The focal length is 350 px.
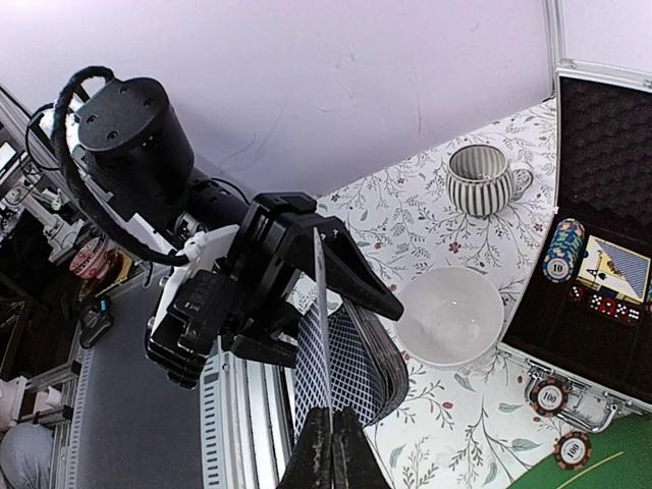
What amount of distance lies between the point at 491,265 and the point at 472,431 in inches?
8.40

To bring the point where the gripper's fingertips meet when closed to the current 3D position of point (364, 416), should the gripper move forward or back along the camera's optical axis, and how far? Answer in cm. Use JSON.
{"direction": "forward", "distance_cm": 6.4}

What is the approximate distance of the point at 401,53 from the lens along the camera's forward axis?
1.810 ft

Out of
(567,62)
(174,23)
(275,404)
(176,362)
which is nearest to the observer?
(176,362)

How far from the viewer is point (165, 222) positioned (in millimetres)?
215

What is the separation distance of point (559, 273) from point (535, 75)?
1.679 ft

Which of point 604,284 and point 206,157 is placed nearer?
point 604,284

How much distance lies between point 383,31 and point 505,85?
11.82 inches

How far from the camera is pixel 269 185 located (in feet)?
2.273

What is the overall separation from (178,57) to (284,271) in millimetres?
470

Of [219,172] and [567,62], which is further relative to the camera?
[219,172]

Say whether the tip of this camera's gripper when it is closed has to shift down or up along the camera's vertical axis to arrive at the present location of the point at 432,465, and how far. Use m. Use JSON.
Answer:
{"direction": "down", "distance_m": 0.177}

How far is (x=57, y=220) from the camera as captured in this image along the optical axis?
103.3cm

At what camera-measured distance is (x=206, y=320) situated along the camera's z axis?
0.126 metres

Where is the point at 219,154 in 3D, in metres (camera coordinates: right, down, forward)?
(-0.204, -0.167, 0.621)

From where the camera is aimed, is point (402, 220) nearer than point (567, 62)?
No

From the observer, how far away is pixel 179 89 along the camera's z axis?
0.521 metres

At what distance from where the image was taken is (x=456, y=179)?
44.0cm

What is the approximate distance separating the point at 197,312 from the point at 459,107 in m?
0.680

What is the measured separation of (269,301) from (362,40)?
0.493m

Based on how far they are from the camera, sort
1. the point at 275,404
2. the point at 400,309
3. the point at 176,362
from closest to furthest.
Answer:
the point at 176,362, the point at 400,309, the point at 275,404

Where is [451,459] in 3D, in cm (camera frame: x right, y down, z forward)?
(12.7, 22.3, 29.4)

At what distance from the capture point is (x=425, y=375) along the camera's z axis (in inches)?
14.48

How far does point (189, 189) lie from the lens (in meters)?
0.221

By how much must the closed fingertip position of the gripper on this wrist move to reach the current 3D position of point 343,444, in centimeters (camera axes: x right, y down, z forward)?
(0.2, -0.6, -2.2)

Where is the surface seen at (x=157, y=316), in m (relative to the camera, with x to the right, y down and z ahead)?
(-0.069, 0.030, 0.128)

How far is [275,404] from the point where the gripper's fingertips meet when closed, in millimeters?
363
